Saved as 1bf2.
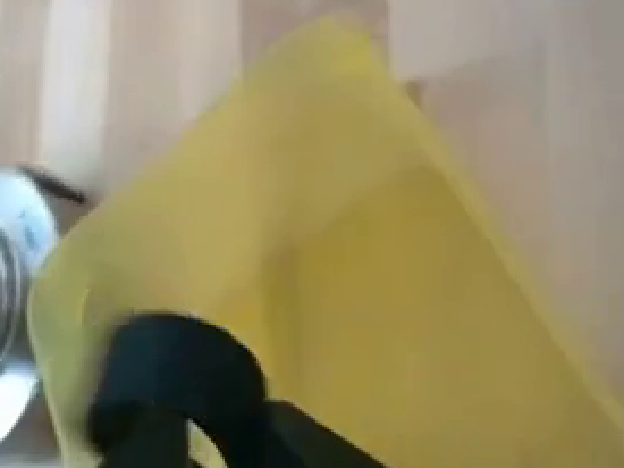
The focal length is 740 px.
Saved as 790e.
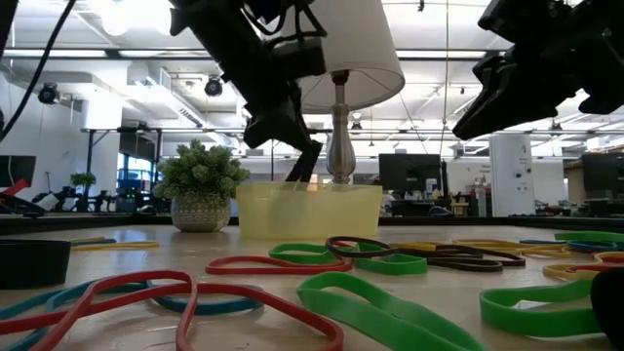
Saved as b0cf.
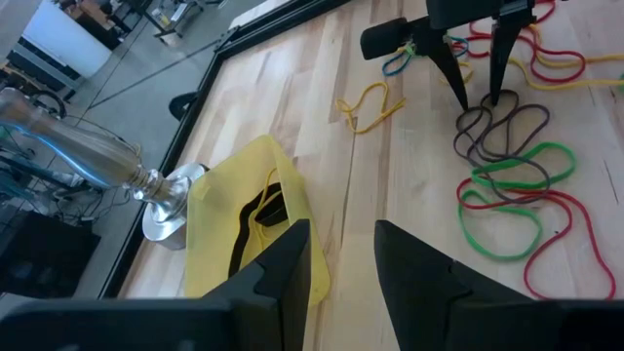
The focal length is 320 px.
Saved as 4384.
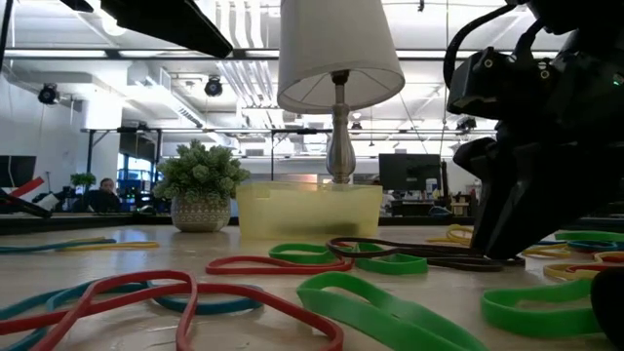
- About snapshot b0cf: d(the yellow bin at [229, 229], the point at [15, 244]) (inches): 99.7
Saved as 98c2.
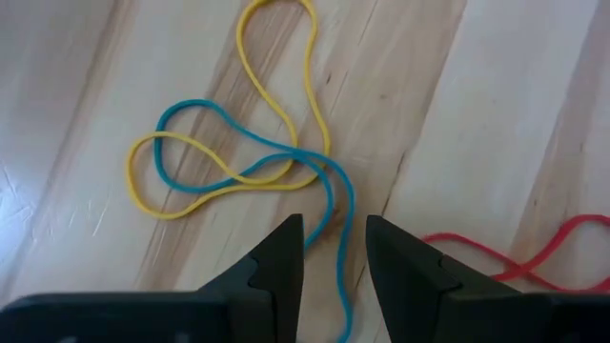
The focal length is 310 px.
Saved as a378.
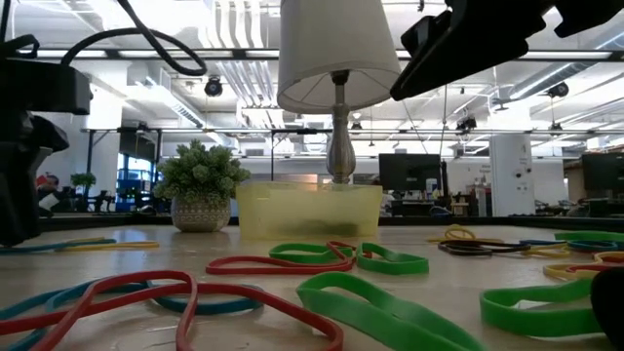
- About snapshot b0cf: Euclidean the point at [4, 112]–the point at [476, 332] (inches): 16.6
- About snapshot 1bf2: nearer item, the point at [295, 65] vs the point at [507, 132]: point at [295, 65]
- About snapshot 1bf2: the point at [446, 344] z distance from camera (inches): 8.4
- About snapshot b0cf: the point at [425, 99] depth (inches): 13.7
